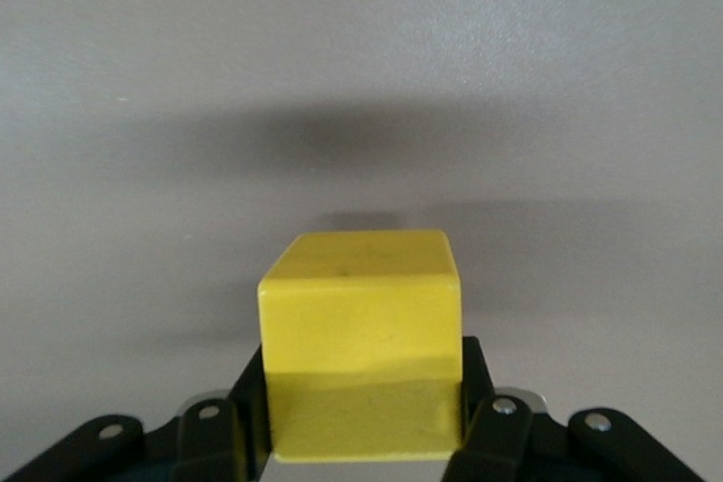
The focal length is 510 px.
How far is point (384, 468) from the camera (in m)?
0.234
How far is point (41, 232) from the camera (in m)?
0.222
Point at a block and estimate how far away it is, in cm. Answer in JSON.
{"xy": [362, 305], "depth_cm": 12.4}
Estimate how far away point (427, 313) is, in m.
0.123
